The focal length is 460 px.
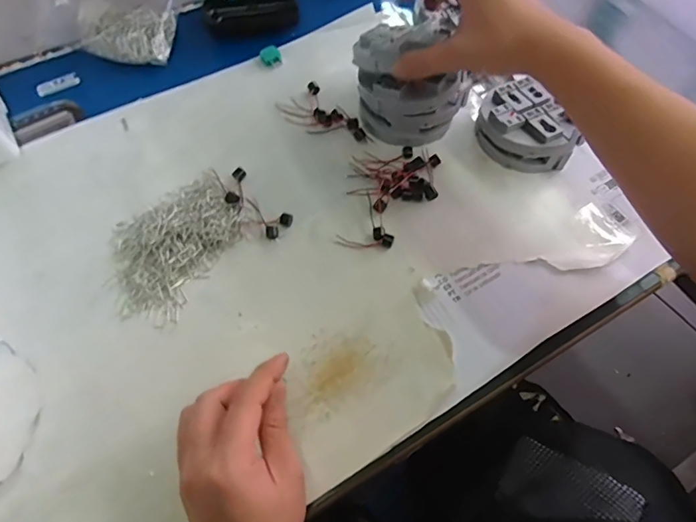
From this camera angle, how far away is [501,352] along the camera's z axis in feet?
1.267

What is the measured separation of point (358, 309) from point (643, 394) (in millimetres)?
1049

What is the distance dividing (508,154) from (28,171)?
1.583 ft

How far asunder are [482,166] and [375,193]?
11.8 cm

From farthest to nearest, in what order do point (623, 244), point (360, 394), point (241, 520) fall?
point (623, 244), point (360, 394), point (241, 520)

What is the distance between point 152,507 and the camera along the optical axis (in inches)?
13.32

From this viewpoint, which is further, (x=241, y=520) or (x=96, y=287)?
(x=96, y=287)

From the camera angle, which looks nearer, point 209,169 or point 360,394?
point 360,394

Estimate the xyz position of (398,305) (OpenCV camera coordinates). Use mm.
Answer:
(45, 39, 407)

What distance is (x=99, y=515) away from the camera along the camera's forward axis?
33.9 centimetres

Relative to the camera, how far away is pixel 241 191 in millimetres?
465

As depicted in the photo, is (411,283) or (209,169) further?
(209,169)

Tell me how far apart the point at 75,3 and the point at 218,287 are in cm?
37.1

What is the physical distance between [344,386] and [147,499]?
0.163 m

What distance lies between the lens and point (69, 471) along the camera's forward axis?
352 millimetres

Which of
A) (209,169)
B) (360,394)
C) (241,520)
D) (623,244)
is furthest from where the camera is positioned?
(209,169)

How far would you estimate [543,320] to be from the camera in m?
0.399

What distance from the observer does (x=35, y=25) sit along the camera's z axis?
1.705ft

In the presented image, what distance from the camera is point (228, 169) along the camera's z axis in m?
0.475

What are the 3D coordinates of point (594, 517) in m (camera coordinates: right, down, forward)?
(0.212, 0.220, 0.390)

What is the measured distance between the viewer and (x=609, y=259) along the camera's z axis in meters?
0.412

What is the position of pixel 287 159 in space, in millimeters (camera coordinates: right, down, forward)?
(-63, -105, 484)

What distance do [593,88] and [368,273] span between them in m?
0.230
